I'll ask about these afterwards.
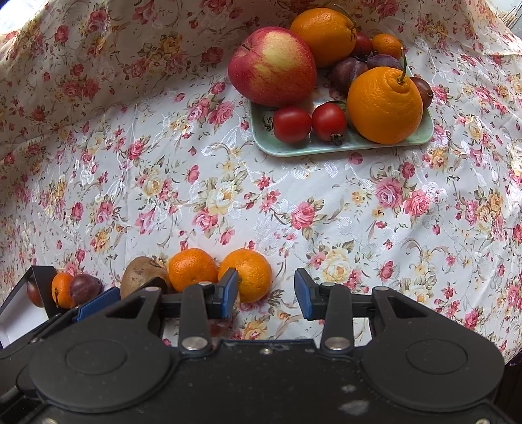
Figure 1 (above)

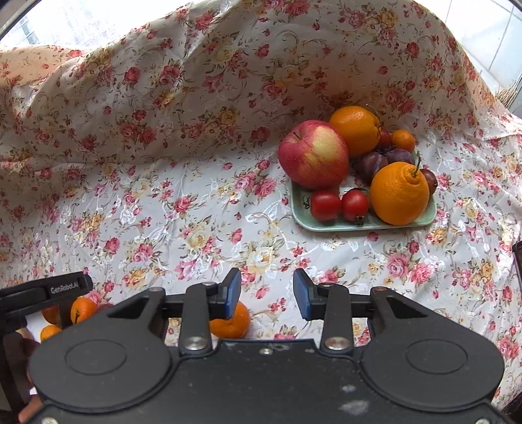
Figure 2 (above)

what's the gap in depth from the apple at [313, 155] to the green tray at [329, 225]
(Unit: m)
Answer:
0.034 meters
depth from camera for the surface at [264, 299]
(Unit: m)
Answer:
0.229 meters
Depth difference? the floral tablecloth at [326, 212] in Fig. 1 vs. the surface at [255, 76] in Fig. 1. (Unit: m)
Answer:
0.036 meters
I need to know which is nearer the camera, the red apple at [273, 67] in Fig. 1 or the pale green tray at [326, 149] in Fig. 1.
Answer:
the red apple
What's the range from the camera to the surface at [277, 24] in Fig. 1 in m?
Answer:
0.203 meters
